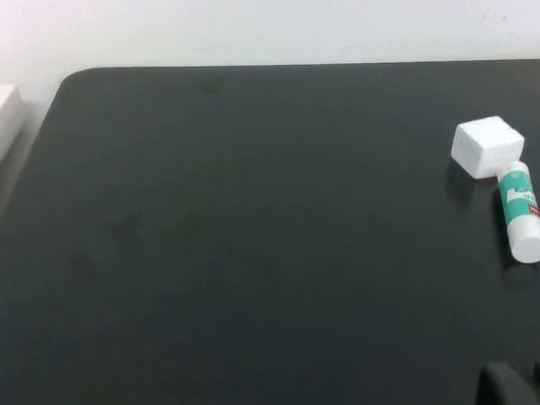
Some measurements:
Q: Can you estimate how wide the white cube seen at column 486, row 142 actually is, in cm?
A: Close to 4.4 cm.
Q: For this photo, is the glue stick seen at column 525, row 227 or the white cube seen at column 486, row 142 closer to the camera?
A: the glue stick
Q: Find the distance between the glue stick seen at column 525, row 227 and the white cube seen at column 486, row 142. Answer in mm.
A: 87 mm or so.
